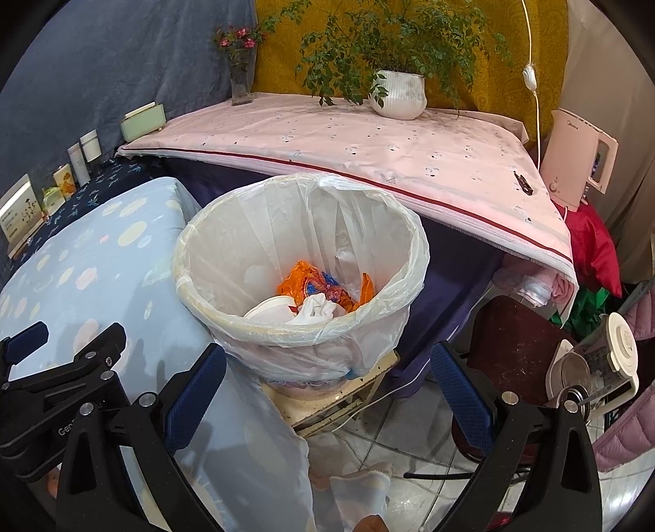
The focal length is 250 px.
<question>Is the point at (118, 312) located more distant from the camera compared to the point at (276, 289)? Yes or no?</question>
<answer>no</answer>
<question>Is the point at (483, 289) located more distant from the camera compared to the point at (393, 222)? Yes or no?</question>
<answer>yes</answer>
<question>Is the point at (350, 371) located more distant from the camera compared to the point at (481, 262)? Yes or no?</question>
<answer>no</answer>
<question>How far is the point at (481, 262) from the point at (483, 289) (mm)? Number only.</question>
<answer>73</answer>
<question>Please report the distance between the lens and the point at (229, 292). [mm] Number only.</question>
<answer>323</answer>
